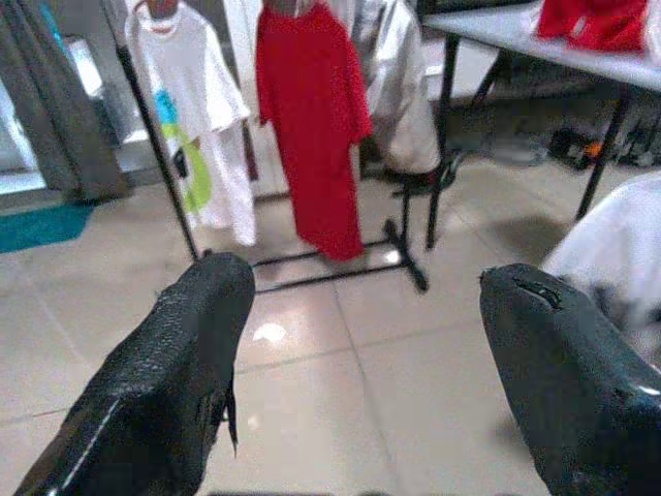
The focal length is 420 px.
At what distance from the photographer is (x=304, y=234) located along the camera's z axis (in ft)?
4.22

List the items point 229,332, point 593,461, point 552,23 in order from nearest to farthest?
point 593,461 < point 229,332 < point 552,23

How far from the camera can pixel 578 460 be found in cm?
6.5

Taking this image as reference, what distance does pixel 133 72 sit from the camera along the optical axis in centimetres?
94.0

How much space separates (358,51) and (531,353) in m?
1.01

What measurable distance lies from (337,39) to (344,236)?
1.627 ft

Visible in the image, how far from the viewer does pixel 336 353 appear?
1.08 metres

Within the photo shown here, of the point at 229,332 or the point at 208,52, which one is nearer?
the point at 229,332

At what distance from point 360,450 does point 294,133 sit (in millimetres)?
776

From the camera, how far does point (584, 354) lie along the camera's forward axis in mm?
64

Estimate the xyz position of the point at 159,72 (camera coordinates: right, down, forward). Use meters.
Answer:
(-0.421, -0.425, 1.001)

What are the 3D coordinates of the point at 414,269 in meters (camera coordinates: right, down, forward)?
(0.249, 0.064, 1.289)

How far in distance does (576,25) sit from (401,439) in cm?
84.5

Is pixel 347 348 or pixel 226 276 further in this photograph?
pixel 347 348

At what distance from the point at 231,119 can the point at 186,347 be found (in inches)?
35.39

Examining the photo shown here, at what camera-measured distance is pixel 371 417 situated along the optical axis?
941 millimetres

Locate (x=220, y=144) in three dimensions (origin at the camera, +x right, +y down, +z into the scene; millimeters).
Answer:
(-261, -241, 960)

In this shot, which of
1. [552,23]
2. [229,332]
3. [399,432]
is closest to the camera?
[229,332]

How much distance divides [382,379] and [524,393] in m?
0.98

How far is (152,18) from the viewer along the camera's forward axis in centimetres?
94.2

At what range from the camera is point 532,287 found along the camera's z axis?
0.08 metres

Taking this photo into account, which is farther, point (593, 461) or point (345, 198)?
point (345, 198)

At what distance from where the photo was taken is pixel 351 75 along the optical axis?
895 mm
